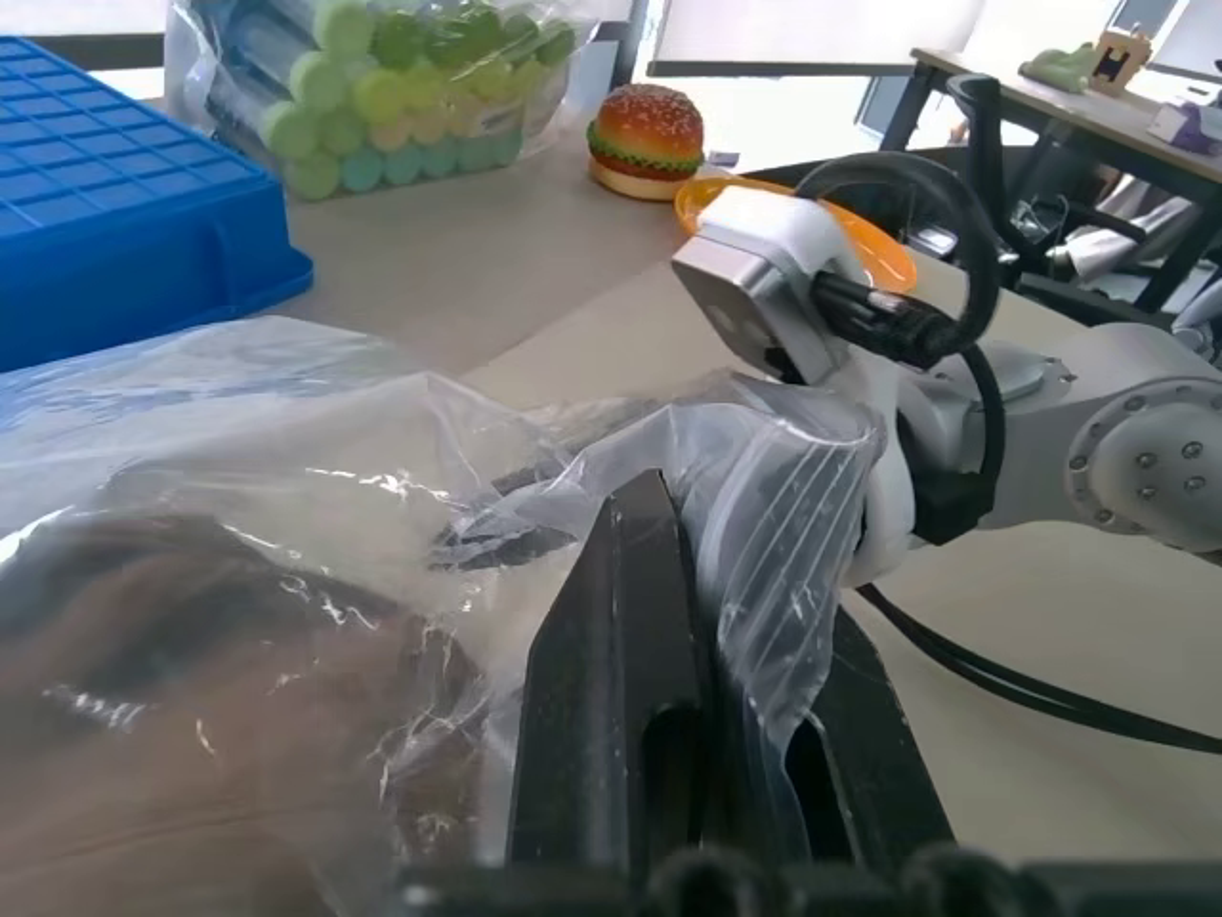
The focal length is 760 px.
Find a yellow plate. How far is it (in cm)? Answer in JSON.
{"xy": [888, 266], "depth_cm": 55.5}
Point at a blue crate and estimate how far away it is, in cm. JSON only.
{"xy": [142, 230], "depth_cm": 31.2}
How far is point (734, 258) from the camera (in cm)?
16.6
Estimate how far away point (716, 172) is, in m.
0.637
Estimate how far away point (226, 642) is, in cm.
15.8
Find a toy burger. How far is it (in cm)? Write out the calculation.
Position in the image: (646, 132)
Edges: (645, 85), (645, 199)
Span in the image = 199 - 85 = 114 px
True span ≈ 8.9 cm
Distance from the camera = focal length · true span / span in the image = 760 · 8.9 / 114 = 59.3 cm
